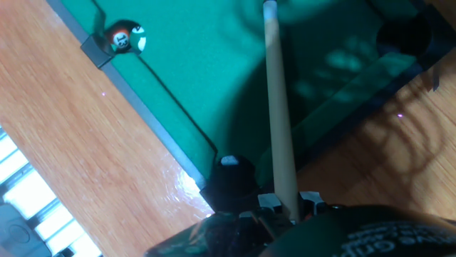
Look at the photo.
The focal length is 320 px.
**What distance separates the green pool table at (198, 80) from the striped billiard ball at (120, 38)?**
Around 9 centimetres.

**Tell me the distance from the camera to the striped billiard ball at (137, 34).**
Around 29 centimetres.

